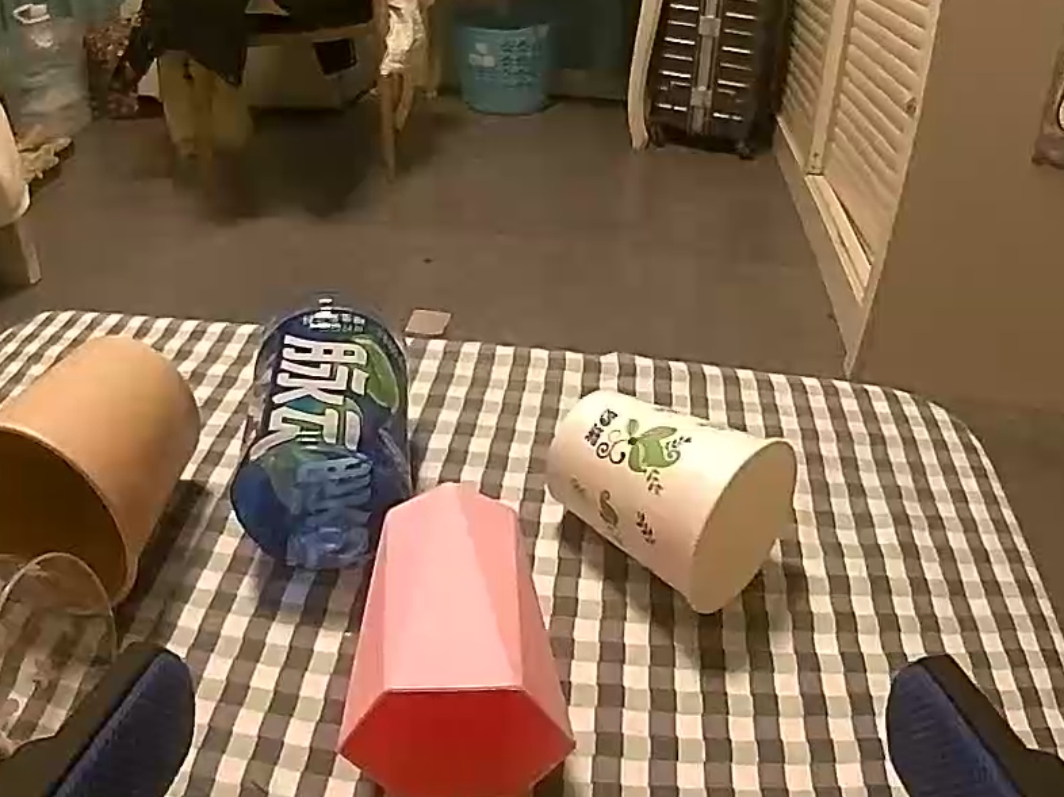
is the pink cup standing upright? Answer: No, it's on its side.
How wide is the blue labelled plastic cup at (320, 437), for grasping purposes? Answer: 6.2cm or so.
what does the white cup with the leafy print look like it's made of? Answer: It looks like it's made of paper.
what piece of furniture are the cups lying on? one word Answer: Table
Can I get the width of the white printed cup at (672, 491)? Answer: Around 5.9cm across.
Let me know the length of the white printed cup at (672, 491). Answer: Estimated 9.8cm.
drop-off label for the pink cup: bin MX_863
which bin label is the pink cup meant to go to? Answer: Bin MX_863
